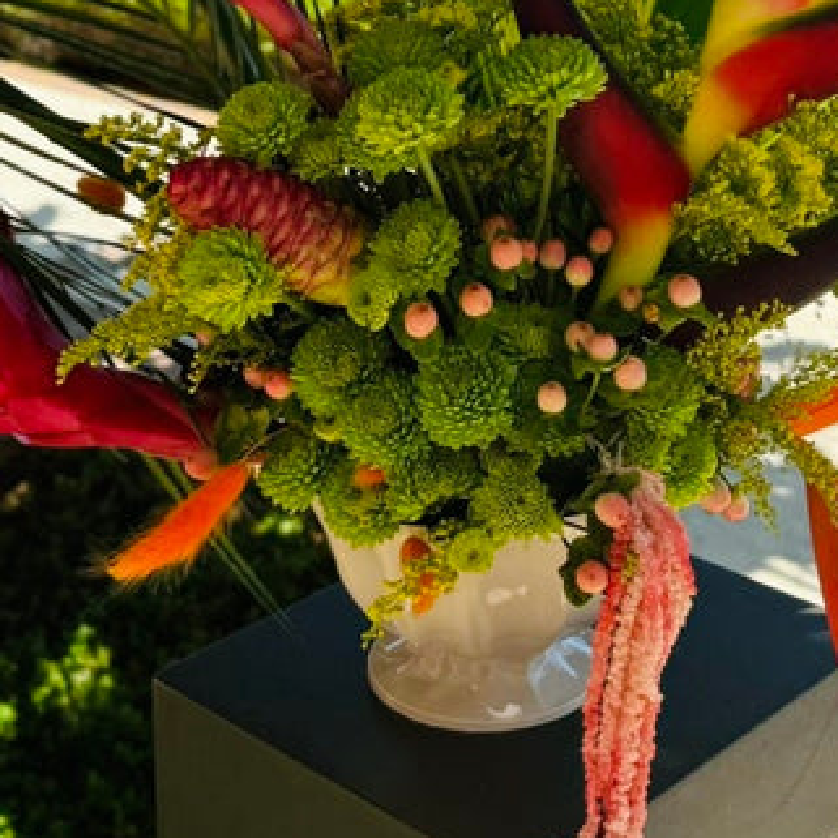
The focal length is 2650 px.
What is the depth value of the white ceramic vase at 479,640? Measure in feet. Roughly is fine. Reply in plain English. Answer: In camera coordinates, the white ceramic vase at 479,640 has a depth of 5 ft.
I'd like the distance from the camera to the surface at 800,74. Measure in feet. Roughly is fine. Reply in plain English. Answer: The surface at 800,74 appears at a camera distance of 4 ft.
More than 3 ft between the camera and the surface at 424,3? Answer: Yes.
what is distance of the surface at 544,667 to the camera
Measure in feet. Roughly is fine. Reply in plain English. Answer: The distance from the camera to the surface at 544,667 is 5 ft.
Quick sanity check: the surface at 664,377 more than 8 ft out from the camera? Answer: No.
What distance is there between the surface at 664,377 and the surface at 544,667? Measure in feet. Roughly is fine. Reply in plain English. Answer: The real-world distance between the surface at 664,377 and the surface at 544,667 is approximately 1 ft.
